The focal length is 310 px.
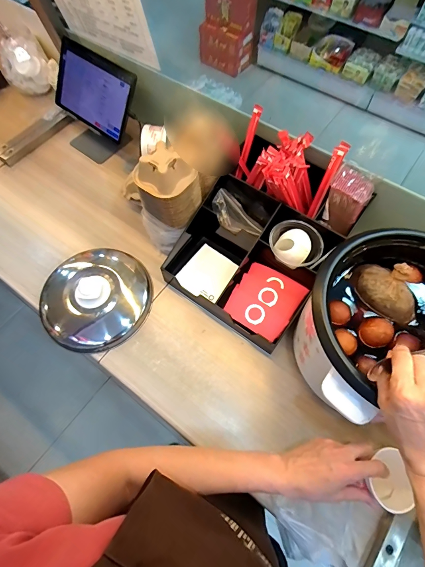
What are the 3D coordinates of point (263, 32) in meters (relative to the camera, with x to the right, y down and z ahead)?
(0.366, -1.804, 2.238)

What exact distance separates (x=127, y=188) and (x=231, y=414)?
0.554 meters

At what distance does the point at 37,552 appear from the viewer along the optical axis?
20.5 cm

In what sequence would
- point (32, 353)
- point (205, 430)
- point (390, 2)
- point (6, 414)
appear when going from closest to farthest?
point (205, 430)
point (6, 414)
point (32, 353)
point (390, 2)

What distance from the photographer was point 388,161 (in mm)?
2078

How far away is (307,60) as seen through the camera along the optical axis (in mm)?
2166

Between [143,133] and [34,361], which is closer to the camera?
[143,133]

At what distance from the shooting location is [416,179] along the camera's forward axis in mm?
1945

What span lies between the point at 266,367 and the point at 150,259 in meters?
0.526

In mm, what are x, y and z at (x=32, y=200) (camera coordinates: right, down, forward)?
(-522, -240, 903)

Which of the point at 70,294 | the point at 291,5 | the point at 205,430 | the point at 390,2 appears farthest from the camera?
the point at 291,5

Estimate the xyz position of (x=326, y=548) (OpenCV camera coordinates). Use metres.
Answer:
(0.159, 0.368, 0.432)

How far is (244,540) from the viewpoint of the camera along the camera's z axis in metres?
0.355

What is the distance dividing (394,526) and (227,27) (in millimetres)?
2812

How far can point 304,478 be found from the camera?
413 millimetres

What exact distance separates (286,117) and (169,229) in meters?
2.205

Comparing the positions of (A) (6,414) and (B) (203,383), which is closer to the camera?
(B) (203,383)

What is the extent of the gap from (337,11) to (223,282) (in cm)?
220.9

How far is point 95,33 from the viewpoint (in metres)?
0.708

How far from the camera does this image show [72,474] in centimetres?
31.3

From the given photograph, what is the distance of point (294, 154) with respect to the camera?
538 mm

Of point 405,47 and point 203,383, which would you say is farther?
point 405,47

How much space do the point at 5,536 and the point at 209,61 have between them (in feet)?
9.352
